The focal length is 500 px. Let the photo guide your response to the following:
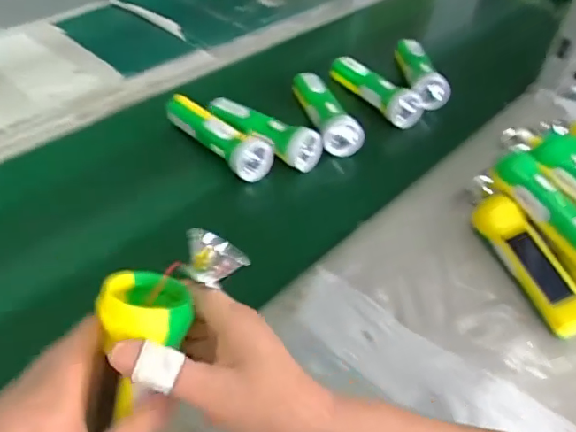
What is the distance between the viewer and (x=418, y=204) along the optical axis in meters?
0.61

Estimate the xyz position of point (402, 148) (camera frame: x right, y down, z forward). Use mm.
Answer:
(185, -109, 810)

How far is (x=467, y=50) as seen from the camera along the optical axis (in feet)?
4.36

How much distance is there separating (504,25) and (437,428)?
1.18 m

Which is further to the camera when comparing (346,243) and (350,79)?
(350,79)

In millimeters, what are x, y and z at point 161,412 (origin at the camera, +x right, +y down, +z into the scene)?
(-75, 116, 301)

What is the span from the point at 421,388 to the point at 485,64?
1.05 m

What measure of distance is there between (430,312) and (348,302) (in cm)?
8.5

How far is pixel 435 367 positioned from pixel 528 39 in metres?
0.99

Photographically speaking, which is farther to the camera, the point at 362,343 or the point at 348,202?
the point at 348,202

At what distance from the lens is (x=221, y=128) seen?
648 mm

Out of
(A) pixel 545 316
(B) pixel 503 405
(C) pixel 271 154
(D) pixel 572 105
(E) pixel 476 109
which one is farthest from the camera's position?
(E) pixel 476 109

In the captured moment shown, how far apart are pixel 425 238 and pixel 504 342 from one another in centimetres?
13.5

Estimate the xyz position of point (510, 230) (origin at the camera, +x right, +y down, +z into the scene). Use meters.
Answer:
(0.244, 0.016, 0.547)

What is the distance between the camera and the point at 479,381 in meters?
0.46

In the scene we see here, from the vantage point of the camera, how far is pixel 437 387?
0.45 metres

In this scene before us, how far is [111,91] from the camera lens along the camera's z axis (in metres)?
0.77

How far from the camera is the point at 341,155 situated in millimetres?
690

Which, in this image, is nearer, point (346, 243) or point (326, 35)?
point (346, 243)

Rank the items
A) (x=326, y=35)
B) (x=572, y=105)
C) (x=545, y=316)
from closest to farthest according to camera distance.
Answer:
1. (x=545, y=316)
2. (x=572, y=105)
3. (x=326, y=35)

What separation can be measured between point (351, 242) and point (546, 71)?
0.49 meters

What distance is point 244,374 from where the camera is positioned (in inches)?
11.18

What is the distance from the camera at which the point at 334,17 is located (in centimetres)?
101.2
